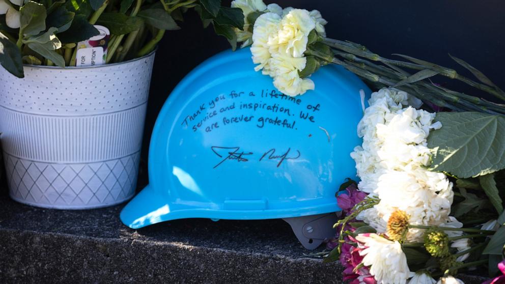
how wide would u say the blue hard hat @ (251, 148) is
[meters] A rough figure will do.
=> Best guess: 0.25 meters.
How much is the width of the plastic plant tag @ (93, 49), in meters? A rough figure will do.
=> Looks like 0.04 meters.
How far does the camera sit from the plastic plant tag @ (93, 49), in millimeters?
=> 1166 millimeters or so.
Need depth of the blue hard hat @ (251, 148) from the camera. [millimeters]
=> Its depth is about 1137 millimeters.
